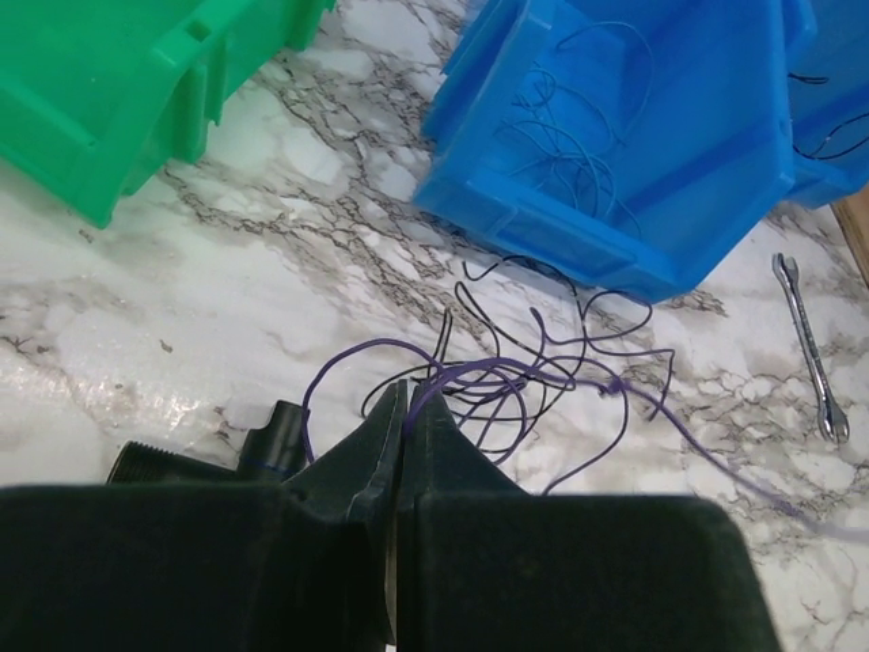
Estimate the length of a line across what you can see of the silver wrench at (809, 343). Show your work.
Physical size ≈ 14.8 cm
Edge pixels: (784, 257), (839, 442)
Size in the image = sqrt((839 - 784)^2 + (442 - 257)^2) = 193 px
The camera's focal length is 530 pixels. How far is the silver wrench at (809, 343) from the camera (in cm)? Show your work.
Depth = focal length * physical size / size in the image = 530 * 14.8 / 193 = 40.6 cm
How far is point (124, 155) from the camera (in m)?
0.174
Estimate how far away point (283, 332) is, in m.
0.235
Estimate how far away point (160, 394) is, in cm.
20.8
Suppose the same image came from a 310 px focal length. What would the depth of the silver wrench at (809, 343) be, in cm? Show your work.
Depth = focal length * physical size / size in the image = 310 * 14.8 / 193 = 23.8 cm
